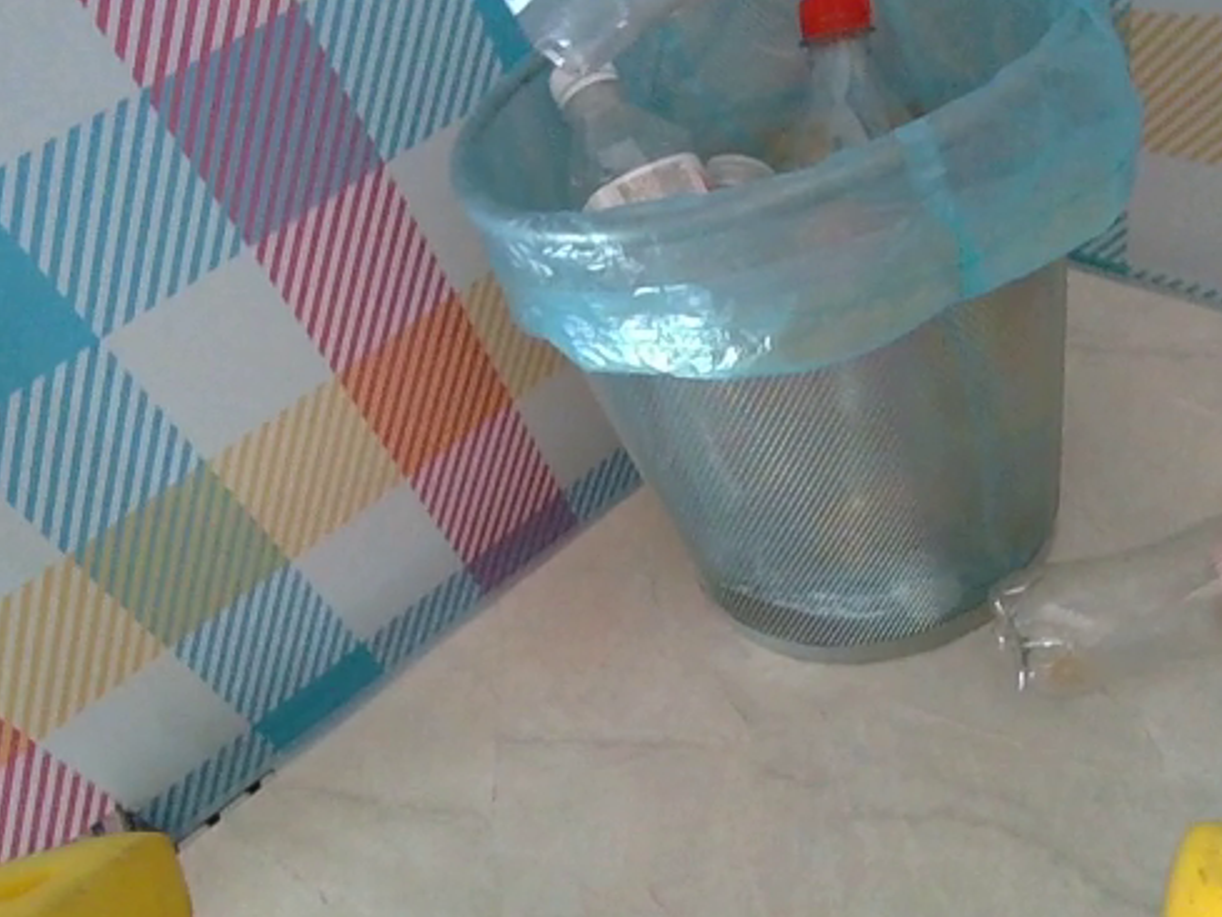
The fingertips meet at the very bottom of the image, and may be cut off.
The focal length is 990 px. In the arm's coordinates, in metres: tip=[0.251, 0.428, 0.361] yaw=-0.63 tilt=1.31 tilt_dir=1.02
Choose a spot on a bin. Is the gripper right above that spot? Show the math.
Bin: pixel (815, 351)
Spot straight below the gripper: below the image
Error right in the image ≈ 0.021 m
Error up in the image ≈ 0.229 m
Image right, in the arm's axes = (cos(yaw), sin(yaw)) = (cos(-0.63), sin(-0.63)) = (0.808, -0.589)
Image up, in the arm's axes = (-sin(yaw), cos(yaw)) = (0.589, 0.808)
Move = error right × image right + error up × image up = 0.021 × (0.808, -0.589) + 0.229 × (0.589, 0.808) = (0.152, 0.173) m
New position = tip + move = (0.251, 0.428) + (0.152, 0.173) = (0.403, 0.601) m
Length of the move = √(0.152² + 0.173²) = 0.230 m
Lined up (within 0.02 m)? 0.230 ≥ 0.02, so no
